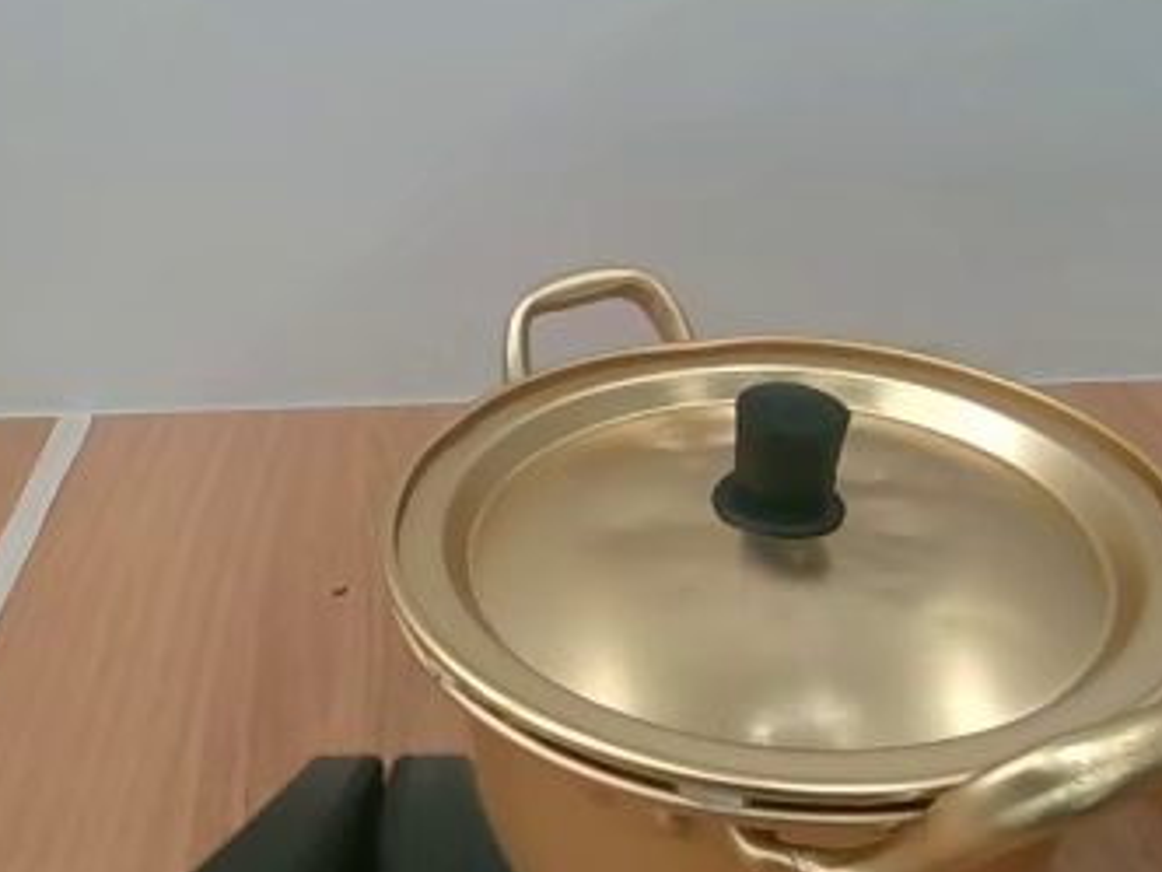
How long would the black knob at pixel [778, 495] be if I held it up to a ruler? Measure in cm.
3 cm

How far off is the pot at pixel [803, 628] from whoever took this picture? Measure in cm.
26 cm

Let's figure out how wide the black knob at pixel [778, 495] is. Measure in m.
0.02 m

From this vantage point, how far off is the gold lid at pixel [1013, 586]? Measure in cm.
27 cm

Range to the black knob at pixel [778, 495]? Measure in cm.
28 cm

